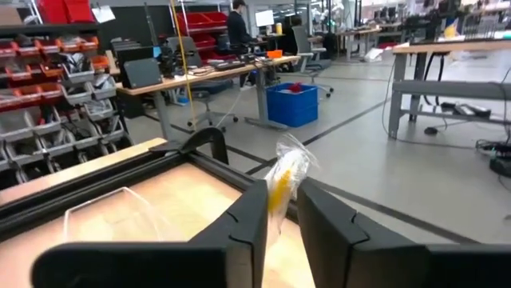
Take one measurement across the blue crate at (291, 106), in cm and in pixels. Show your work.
Actual size ~ 58.1 cm
Edge pixels: (267, 104), (317, 104)
Apparent size = 317 - 267 = 50 px
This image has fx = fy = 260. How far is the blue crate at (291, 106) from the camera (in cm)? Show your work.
Distance = focal length * actual size / apparent size = 260 * 58.1 / 50 = 302.1 cm
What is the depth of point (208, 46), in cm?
440.2
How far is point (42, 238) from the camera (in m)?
0.322
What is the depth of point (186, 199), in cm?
36.8
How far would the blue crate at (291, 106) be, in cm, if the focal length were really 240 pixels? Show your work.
Distance = focal length * actual size / apparent size = 240 * 58.1 / 50 = 278.9 cm
